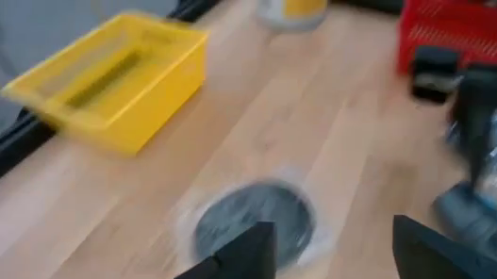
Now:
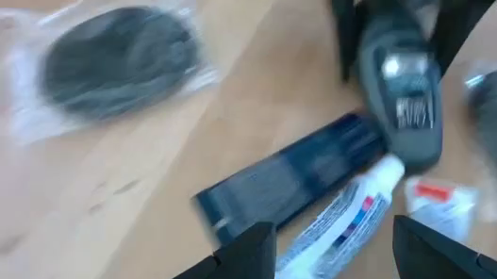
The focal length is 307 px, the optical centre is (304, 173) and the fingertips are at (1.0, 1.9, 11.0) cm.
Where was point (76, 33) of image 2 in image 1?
[218, 206]
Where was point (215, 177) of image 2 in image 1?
out of view
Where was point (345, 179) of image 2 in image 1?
out of view
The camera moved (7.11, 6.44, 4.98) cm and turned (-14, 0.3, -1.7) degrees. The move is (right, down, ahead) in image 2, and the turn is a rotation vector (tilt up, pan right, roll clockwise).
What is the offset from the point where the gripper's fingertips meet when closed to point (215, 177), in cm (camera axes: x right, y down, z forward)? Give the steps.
In image 1: out of view, so can't triangulate
Estimated depth ≈ 17.3 cm
Right of the camera = (x − centre x) × depth / focal length = (215 − 304) × 17.3 / 307 = -5.0 cm
Down from the camera = (y − centre y) × depth / focal length = (177 − 173) × 17.3 / 307 = 0.2 cm
From the fingertips = (right, down, depth) − fingertips = (-5.0, 0.2, 17.3) − (1.0, 1.9, 11.0) = (-6.0, -1.7, 6.3) cm
Between the fingers? no
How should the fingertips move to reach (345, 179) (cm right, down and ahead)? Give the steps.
In image 1: out of view, so can't triangulate
Estimated depth ≈ 16.5 cm
Right of the camera = (x − centre x) × depth / focal length = (345 − 304) × 16.5 / 307 = 2.2 cm
Down from the camera = (y − centre y) × depth / focal length = (179 − 173) × 16.5 / 307 = 0.3 cm
From the fingertips = (right, down, depth) − fingertips = (2.2, 0.3, 16.5) − (1.0, 1.9, 11.0) = (1.2, -1.6, 5.5) cm
Between the fingers? no
